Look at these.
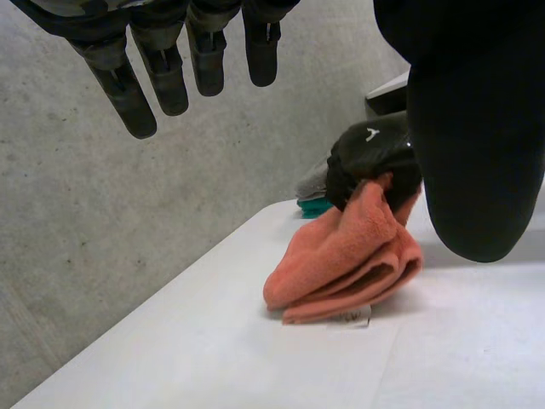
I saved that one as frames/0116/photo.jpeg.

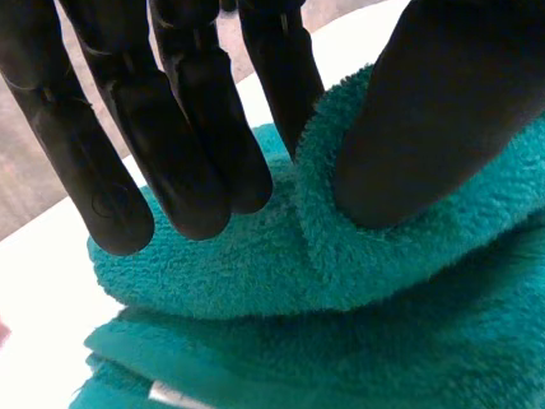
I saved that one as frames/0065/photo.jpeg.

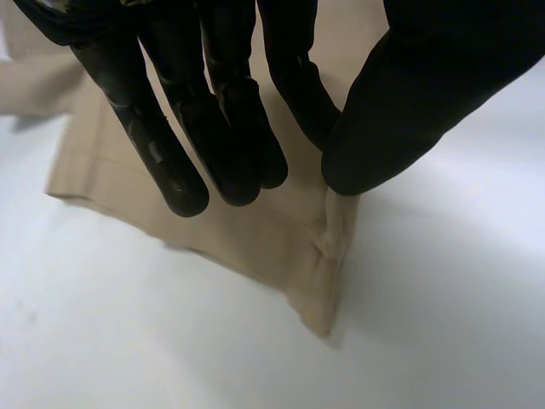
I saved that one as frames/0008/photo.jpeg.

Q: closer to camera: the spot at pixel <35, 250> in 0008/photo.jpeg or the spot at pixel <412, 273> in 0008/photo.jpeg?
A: The spot at pixel <412, 273> in 0008/photo.jpeg, by the look of it.
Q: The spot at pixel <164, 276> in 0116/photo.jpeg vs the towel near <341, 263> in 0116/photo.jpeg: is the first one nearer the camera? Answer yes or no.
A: No.
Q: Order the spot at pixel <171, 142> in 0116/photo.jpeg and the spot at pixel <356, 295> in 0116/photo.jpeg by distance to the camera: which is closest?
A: Pretty sure it's the spot at pixel <356, 295> in 0116/photo.jpeg.
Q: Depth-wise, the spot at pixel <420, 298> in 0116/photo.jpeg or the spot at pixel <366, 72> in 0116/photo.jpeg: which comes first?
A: Looks like the spot at pixel <420, 298> in 0116/photo.jpeg.
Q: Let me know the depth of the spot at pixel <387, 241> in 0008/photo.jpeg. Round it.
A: It's about 8 in away.
